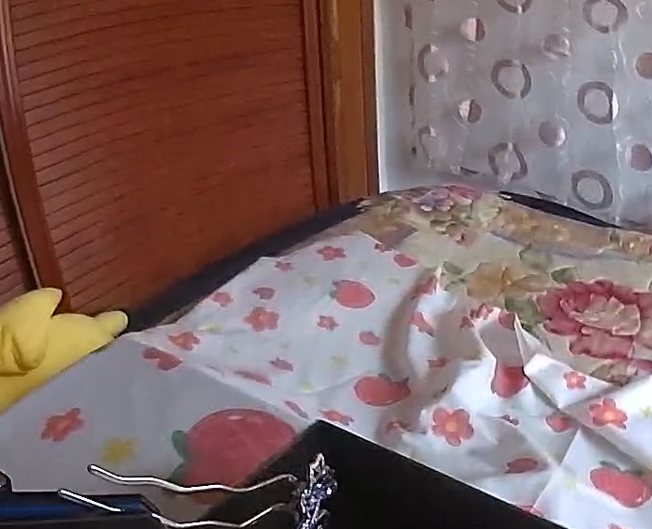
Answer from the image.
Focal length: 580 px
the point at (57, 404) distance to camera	39.3 centimetres
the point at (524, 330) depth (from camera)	85.6 centimetres
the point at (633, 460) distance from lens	59.3 centimetres
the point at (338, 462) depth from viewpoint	23.7 centimetres
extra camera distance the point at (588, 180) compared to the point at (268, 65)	68.8 centimetres
